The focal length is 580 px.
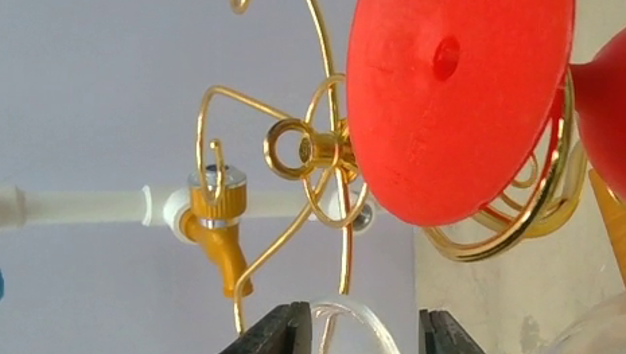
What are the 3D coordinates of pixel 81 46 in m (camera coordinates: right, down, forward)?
(-0.208, -0.118, 0.570)

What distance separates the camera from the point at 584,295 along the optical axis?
18.46 inches

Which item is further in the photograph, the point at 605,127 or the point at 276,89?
the point at 276,89

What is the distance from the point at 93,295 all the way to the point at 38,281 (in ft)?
0.151

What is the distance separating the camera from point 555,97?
95 mm

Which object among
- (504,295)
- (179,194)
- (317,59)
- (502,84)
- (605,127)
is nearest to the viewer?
(502,84)

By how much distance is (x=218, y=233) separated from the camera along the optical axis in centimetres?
40.3

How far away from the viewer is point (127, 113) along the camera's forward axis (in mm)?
582

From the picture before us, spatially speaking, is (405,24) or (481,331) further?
(481,331)

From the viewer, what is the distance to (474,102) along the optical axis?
4.47 inches

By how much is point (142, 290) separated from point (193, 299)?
0.049 meters

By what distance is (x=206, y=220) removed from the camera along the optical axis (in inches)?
15.66

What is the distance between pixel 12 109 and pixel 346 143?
42.6 centimetres

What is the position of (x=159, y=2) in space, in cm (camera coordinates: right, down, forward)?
(-14.7, -17.0, 60.4)

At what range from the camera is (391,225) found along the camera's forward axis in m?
0.690

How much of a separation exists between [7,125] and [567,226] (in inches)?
19.59

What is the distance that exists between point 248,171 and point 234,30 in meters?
0.149

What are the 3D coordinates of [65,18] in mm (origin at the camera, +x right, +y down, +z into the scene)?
(-220, -142, 566)

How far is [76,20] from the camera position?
56.9cm

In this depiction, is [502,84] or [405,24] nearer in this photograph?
[502,84]

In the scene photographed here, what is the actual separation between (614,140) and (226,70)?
51.1 centimetres

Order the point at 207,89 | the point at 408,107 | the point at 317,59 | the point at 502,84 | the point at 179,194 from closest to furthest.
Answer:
the point at 502,84 → the point at 408,107 → the point at 179,194 → the point at 207,89 → the point at 317,59

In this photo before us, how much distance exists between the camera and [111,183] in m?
0.570
